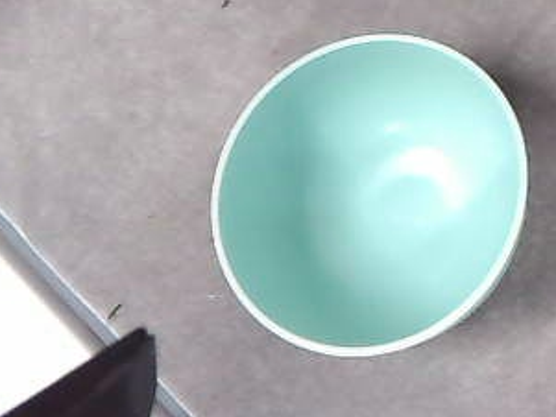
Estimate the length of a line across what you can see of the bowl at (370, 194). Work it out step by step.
Actual size ~ 12.1 cm
Opposite edges: (369, 35), (369, 357)
Size in the image = 357 - 35 = 322 px
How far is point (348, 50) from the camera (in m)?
0.322
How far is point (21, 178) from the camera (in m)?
0.424
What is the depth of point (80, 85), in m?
0.431
